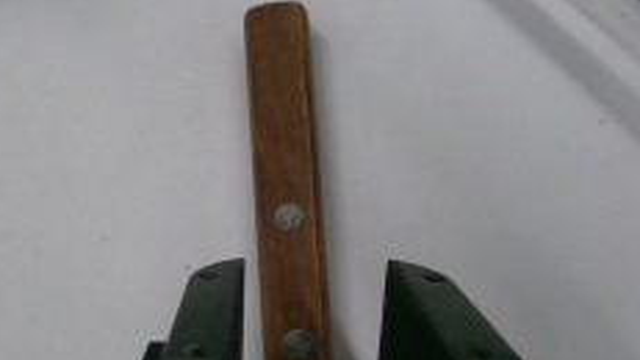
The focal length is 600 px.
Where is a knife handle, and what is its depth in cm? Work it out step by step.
Position in the image: (289, 217)
Edges: (254, 202), (321, 198)
Size in pixels = sqrt((321 - 254)^2 + (202 - 198)^2) = 67 px
True size: about 1.4 cm
Distance = focal length * true size / size in pixels = 600 * 1.4 / 67 = 12.5 cm
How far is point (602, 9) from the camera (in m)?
0.151
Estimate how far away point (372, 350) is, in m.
0.124
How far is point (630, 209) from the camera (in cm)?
12.8
